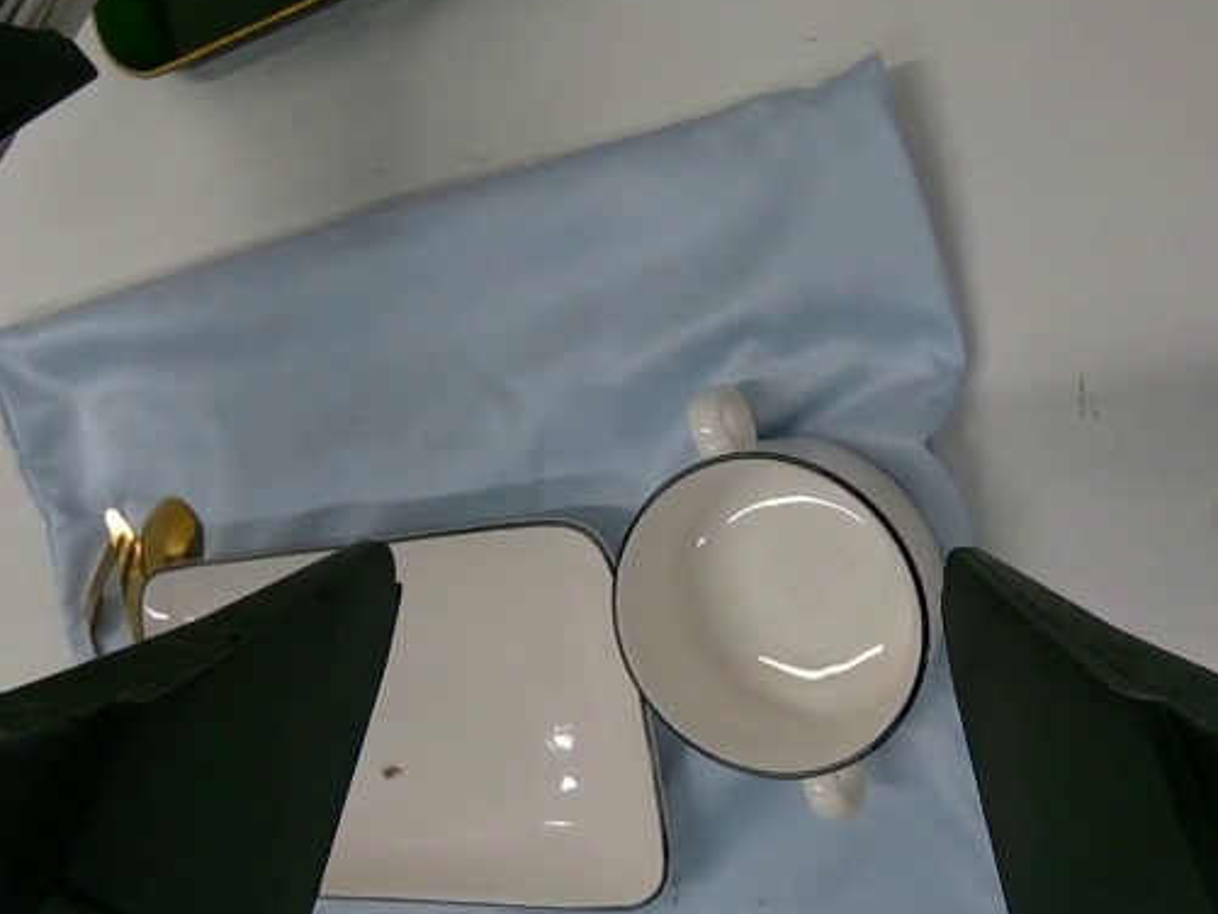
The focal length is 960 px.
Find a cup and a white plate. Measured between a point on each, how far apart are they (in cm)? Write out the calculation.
Cup: at (781, 565), depth ≈ 34.5 cm
White plate: at (504, 788), depth ≈ 38.9 cm
Difference in the image plane ≈ 14.7 cm
Depth difference = 38.9 − 34.5 = 4.4 cm
Total distance = √(difference in the image plane² + depth difference²) = √(14.7² + 4.4²) = 15.3 cm
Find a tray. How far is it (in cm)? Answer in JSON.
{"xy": [181, 1], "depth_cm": 42.1}
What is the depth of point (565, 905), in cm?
37.1
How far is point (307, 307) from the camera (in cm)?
40.8
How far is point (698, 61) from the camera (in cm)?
34.4
